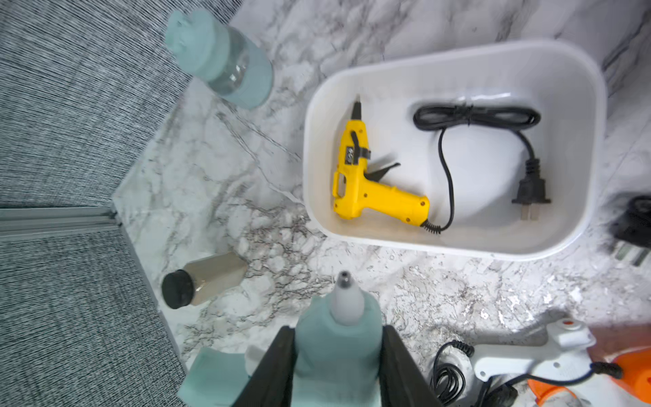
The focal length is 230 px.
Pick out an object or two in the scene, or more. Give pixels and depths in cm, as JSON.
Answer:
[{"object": "teal gun", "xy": [338, 366], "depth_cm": 7.5}]

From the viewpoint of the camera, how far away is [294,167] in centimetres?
31.8

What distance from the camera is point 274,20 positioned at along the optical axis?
31.5 centimetres

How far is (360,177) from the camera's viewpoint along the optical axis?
0.859 ft

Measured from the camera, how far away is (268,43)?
1.048 feet

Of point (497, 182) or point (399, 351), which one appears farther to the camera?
point (497, 182)

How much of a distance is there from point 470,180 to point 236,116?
330 millimetres

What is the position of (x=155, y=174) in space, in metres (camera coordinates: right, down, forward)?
(-0.330, -0.057, 0.421)

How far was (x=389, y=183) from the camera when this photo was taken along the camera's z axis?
0.894ft

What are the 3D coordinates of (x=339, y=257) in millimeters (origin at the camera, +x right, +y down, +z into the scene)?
(9, 63, 302)

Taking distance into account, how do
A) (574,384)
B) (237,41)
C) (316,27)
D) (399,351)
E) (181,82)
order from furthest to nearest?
1. (181,82)
2. (316,27)
3. (237,41)
4. (574,384)
5. (399,351)

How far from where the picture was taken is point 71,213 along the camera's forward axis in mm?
479

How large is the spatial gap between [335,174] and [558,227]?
20.7 centimetres

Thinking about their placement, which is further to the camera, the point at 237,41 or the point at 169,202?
the point at 169,202

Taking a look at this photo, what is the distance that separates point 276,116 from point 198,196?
0.625 feet

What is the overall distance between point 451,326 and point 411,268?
0.072m

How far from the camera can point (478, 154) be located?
240 mm

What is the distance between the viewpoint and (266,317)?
1.147ft
